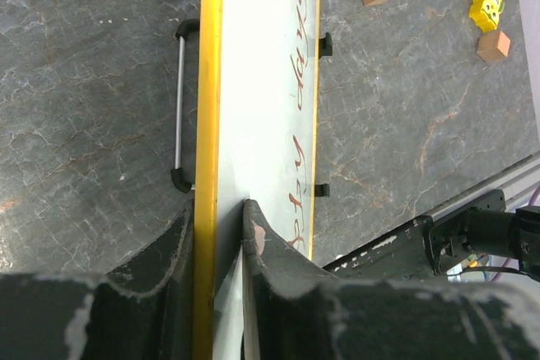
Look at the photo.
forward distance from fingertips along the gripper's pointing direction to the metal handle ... 22.4 centimeters
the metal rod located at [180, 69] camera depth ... 32.5 centimeters
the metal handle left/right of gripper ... left
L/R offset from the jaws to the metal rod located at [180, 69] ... left by 3.6 centimeters
